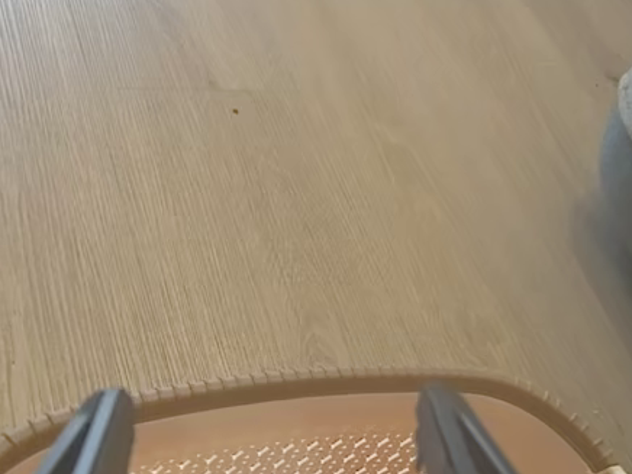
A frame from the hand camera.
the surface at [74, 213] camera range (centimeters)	52
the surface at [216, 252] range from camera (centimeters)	53
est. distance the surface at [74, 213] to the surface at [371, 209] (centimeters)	24
